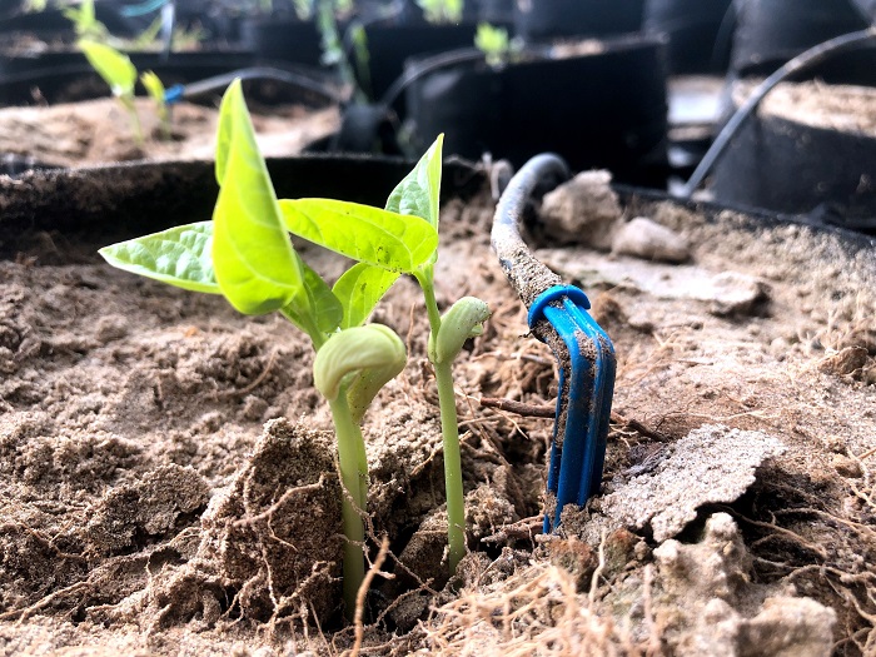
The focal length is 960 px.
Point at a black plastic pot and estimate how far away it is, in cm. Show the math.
Position in the image: (555, 109)
Endpoints: (409, 109), (665, 112)
Apparent span = sqrt((665 - 409)**2 + (112 - 109)**2) = 256 px
Actual span ~ 28.0 cm
Depth = focal length * actual span / apparent span = 960 * 28.0 / 256 = 105.0 cm
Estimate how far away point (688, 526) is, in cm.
37.1
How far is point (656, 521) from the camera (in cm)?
36.8
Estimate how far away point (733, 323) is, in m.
0.562
